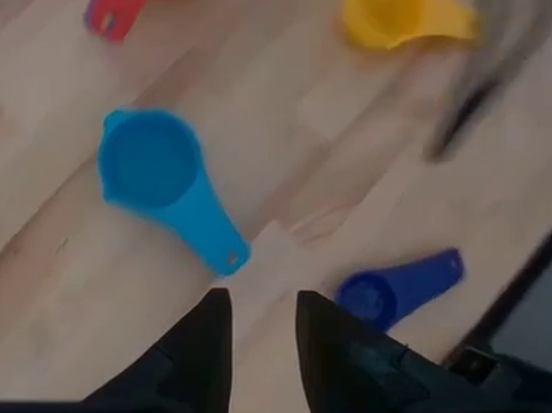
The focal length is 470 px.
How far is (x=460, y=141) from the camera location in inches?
16.97

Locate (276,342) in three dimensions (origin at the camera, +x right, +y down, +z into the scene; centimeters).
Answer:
(-0.1, 11.2, 38.4)

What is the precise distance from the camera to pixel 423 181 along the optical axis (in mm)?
421

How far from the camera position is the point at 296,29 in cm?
39.9

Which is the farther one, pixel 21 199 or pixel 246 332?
pixel 246 332

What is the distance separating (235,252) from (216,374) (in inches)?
11.12

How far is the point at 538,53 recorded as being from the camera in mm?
453

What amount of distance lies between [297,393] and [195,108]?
248mm

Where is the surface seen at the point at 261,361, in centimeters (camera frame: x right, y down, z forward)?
(-1.2, 12.7, 38.0)

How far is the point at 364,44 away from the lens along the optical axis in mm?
407

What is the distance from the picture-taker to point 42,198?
345mm

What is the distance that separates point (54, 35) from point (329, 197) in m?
0.251

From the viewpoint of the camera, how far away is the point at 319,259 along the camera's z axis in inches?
15.57

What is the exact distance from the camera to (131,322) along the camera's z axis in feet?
1.170

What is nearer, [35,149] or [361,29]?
[35,149]

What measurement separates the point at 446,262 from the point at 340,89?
0.559 feet

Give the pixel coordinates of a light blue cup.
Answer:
(158,170)

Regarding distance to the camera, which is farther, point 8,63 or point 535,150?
point 535,150
